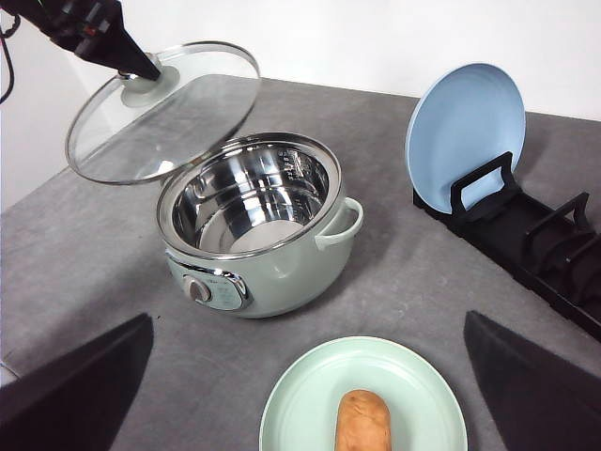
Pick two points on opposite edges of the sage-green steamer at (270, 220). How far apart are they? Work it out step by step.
Actual span ≈ 22.9 cm
Opposite edges: (172, 272), (342, 183)
Span in the image = √((342 - 172)² + (272 - 183)²) = 192 px
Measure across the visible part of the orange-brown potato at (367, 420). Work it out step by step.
Actual span ≈ 5.0 cm
Opposite edges: (337, 420), (390, 420)
Span in the image = 390 - 337 = 53 px
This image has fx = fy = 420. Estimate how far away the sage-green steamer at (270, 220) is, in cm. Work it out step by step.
Depth = focal length · actual span / span in the image = 420 · 22.9 / 192 = 50.1 cm
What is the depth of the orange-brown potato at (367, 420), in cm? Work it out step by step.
Depth = focal length · actual span / span in the image = 420 · 5.0 / 53 = 39.6 cm
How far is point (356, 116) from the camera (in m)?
0.86
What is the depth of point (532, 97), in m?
0.75
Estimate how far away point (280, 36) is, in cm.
95.4
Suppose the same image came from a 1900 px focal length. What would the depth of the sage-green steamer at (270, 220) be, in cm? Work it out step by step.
Depth = focal length · actual span / span in the image = 1900 · 22.9 / 192 = 226.6 cm
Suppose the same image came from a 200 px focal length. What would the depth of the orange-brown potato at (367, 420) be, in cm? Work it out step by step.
Depth = focal length · actual span / span in the image = 200 · 5.0 / 53 = 18.9 cm
